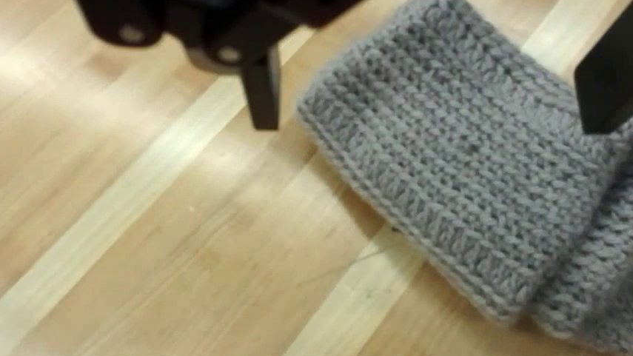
grey cloth position in the image = (471, 155)
